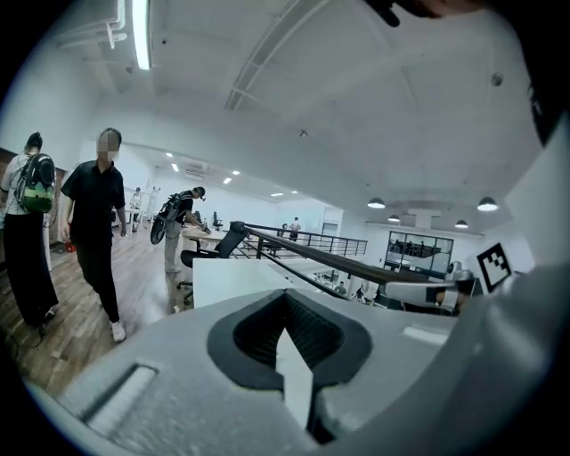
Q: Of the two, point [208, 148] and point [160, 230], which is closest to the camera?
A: Point [160, 230]
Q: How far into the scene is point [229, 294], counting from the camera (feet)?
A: About 2.0 feet
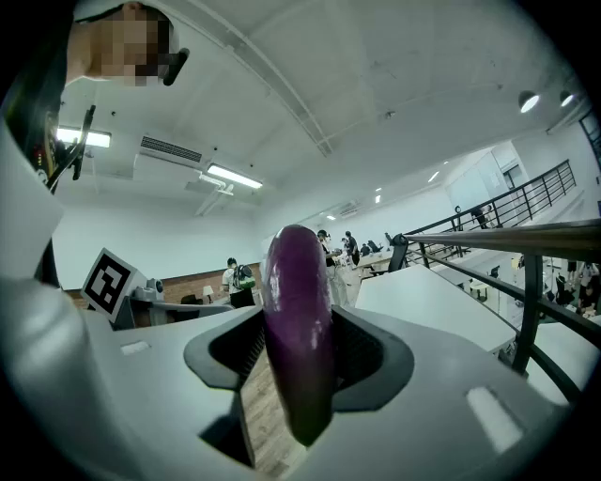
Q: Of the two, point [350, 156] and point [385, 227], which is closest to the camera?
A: Point [350, 156]
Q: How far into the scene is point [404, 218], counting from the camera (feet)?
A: About 15.3 feet
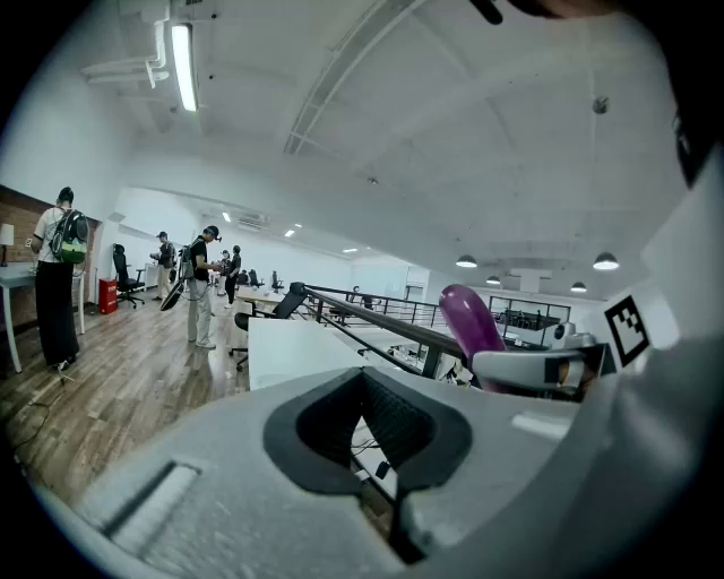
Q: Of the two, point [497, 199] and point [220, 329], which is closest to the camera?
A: Point [220, 329]
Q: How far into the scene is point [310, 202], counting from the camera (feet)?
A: About 9.2 feet
